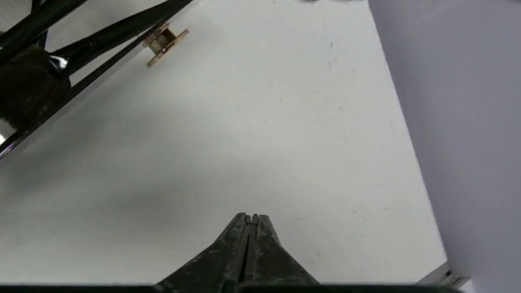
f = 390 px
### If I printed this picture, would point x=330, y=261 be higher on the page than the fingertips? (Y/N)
N.

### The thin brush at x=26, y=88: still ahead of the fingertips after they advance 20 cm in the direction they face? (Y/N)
N.

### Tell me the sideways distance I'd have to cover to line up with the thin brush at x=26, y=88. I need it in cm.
Relative to the jaws, the side-to-side position of the thin brush at x=26, y=88 is 14.1 cm left.

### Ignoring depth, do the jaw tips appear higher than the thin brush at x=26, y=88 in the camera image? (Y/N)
N.

